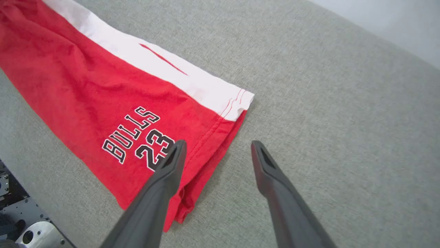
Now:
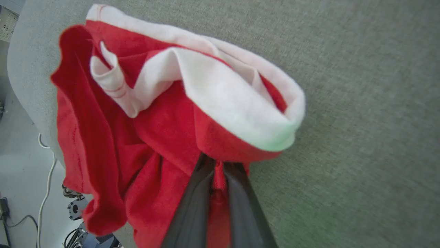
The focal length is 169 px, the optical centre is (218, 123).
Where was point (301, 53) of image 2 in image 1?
[196, 54]
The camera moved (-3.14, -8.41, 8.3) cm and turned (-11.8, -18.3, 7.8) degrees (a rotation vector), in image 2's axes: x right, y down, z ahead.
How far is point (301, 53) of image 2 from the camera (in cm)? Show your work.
Same point in image 1: (196, 54)
Lens distortion: small
With the camera's turn undone = (196, 54) rotated by (11.8, 18.3, -7.8) degrees = (238, 9)
Shift in x = 238 − 301 = -63 px
Pixels from centre = 238 − 218 = 20 px
Depth = (focal length × move right − pixels from centre × move ahead) / shift = (169 × (-3.14) − 20 × 8.3) / (-63) = (-530.66 − 166) / (-63) = -696.66 / (-63) = 11.1 cm
